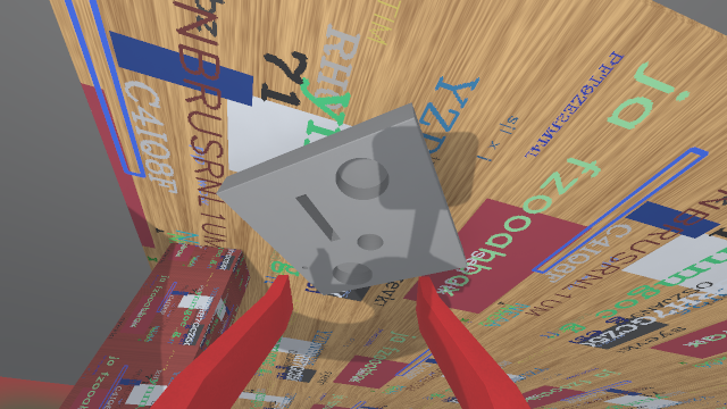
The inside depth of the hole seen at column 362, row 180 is 0.4 in.
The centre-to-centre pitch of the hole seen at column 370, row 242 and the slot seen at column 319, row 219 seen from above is 1.6 in.
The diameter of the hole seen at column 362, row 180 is 1.3 in.
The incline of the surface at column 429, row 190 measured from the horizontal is 0 deg.
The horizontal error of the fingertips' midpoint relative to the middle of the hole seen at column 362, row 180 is 1.5 in.
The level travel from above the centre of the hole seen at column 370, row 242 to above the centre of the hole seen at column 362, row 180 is 2.3 in.
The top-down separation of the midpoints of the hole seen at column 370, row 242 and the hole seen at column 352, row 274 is 1.8 in.
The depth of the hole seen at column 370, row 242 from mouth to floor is 0.6 in.
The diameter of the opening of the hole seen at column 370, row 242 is 0.8 in.
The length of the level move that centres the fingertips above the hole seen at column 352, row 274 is 2.5 in.
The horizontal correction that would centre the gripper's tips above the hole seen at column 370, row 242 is 0.8 in.
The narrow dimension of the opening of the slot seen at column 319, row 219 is 0.3 in.
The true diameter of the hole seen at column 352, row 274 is 1.3 in.
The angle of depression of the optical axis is 46 deg.
